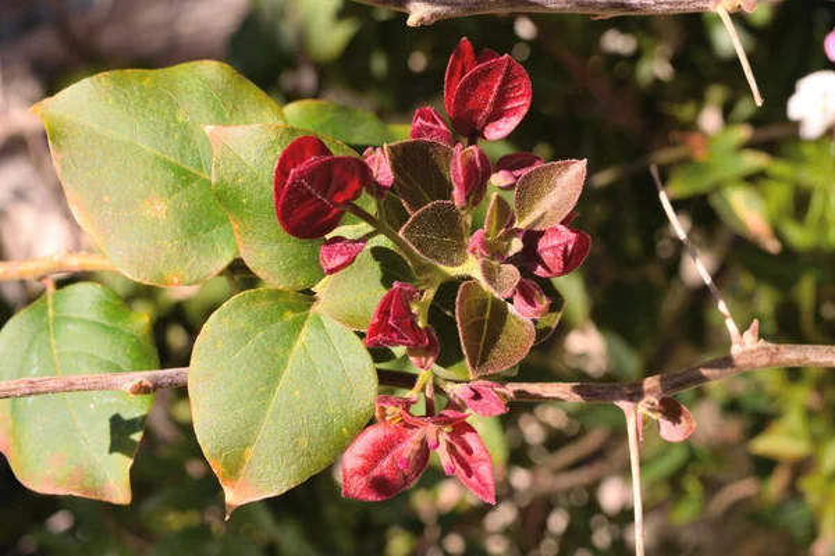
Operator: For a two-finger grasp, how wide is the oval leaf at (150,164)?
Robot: 4.1 centimetres.
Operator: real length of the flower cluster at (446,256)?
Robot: 7.8 centimetres.
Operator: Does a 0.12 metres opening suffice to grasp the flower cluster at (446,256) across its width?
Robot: Yes.
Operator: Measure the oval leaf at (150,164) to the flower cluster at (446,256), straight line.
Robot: 6.6 centimetres.
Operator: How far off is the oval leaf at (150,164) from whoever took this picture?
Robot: 26.0 centimetres.
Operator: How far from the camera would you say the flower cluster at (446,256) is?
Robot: 23.0 centimetres.
